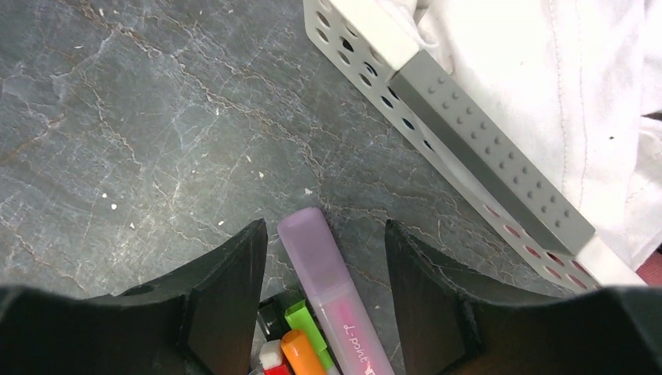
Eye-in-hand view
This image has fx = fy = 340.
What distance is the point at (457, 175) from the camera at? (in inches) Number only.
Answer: 5.1
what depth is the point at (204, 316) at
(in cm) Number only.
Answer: 7.4
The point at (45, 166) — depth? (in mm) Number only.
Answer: 171
